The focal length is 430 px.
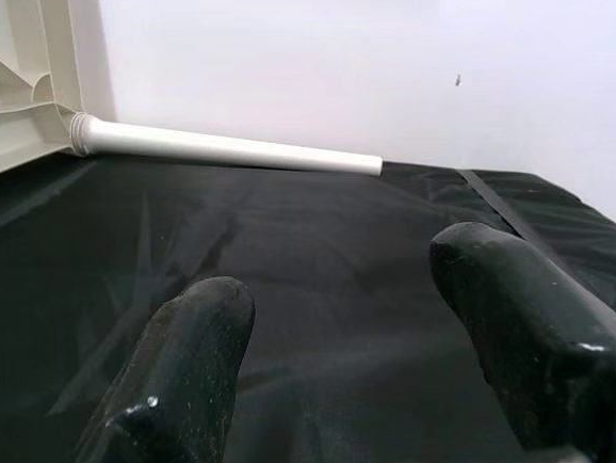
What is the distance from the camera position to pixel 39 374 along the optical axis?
0.181 m

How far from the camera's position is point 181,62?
53.4 cm

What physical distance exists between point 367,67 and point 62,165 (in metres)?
0.377

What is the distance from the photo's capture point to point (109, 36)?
21.05 inches

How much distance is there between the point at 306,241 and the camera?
37.8 cm

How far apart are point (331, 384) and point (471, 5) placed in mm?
458

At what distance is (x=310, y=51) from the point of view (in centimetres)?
51.1

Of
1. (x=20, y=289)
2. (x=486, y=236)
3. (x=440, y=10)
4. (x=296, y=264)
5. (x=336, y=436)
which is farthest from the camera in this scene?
(x=440, y=10)

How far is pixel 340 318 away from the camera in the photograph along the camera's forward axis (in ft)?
0.867

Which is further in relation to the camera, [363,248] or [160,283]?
[363,248]

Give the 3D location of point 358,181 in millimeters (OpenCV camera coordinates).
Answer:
(61, -60, 523)

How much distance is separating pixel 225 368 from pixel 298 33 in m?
0.495

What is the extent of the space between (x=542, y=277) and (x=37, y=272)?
0.928ft

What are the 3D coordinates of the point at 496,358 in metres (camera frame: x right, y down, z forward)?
(0.032, 0.022, 0.074)

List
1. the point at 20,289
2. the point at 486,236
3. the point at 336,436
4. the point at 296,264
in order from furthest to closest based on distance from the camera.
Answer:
the point at 296,264, the point at 20,289, the point at 336,436, the point at 486,236

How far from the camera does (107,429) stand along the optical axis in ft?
0.184

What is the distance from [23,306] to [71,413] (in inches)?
3.60

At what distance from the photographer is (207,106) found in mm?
548

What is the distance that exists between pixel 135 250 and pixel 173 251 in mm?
27

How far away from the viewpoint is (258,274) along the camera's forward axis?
0.307 metres

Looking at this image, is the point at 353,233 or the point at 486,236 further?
the point at 353,233

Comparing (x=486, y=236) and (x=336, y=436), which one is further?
(x=336, y=436)

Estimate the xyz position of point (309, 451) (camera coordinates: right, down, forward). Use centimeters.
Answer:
(0.1, 8.4, 16.4)
